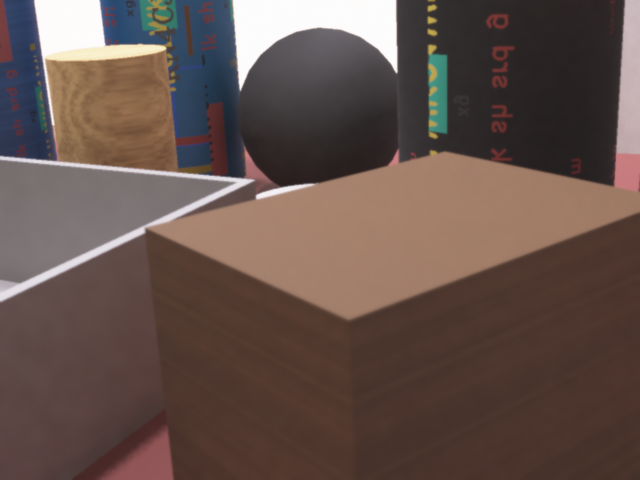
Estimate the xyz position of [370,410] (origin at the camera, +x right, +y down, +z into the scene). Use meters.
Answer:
(0.007, 0.023, 0.121)

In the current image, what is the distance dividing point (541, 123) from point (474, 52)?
27 millimetres

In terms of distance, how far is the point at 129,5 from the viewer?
1.121 feet

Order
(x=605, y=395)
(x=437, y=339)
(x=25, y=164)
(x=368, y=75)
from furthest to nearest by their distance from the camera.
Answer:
1. (x=368, y=75)
2. (x=25, y=164)
3. (x=605, y=395)
4. (x=437, y=339)

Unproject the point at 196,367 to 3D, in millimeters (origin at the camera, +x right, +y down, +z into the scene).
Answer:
(-21, 22, 153)

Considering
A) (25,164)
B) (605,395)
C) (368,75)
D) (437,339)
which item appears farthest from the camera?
(368,75)

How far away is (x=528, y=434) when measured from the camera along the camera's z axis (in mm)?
145

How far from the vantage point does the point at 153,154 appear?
288 millimetres

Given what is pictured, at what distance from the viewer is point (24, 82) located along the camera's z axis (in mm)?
327

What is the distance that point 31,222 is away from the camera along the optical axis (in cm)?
27.0

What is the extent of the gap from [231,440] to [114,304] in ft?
0.168

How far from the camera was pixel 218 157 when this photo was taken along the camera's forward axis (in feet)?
1.198

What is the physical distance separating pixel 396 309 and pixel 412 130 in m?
0.154

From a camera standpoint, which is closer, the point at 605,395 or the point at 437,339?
the point at 437,339

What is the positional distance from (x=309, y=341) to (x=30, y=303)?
0.220ft

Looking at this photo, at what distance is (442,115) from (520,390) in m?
0.128

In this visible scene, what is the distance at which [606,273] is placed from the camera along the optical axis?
149 mm

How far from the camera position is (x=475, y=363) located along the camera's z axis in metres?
0.133

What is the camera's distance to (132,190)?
0.247 m

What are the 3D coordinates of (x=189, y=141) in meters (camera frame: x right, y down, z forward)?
(-0.052, -0.039, 0.357)

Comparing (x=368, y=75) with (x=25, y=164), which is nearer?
(x=25, y=164)
